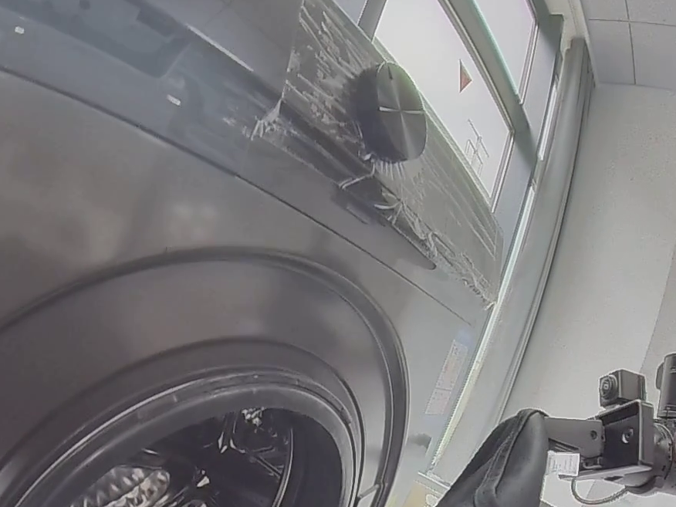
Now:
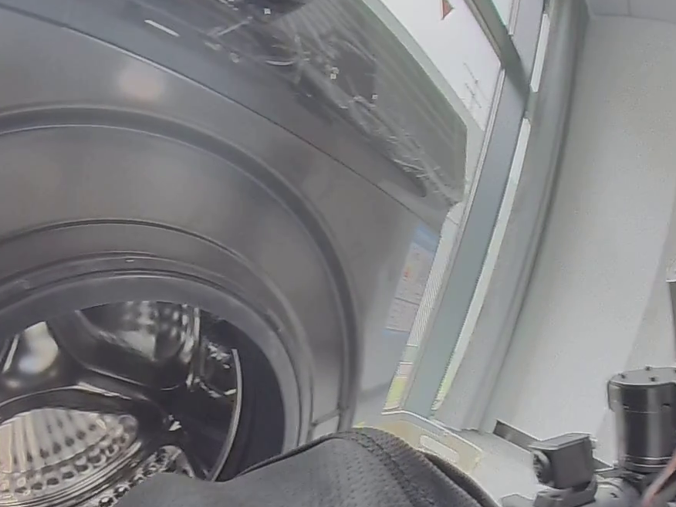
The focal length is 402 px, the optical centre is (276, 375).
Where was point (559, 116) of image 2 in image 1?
[563, 182]
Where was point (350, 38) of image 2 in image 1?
[431, 174]
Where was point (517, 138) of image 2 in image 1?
[523, 205]
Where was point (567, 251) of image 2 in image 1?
[567, 314]
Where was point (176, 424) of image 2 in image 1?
[205, 481]
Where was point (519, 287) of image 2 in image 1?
[520, 348]
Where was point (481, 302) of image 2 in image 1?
[483, 362]
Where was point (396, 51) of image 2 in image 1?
[459, 176]
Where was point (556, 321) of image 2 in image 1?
[554, 381]
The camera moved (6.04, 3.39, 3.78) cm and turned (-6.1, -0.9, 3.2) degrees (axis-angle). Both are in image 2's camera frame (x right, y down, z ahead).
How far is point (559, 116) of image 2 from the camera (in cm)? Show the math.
In image 1: (563, 182)
Lens distortion: too large to triangulate
Depth by eye ≈ 167.4 cm
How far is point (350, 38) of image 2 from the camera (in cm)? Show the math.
In image 1: (431, 174)
Lens distortion: too large to triangulate
Depth by eye ≈ 20.5 cm
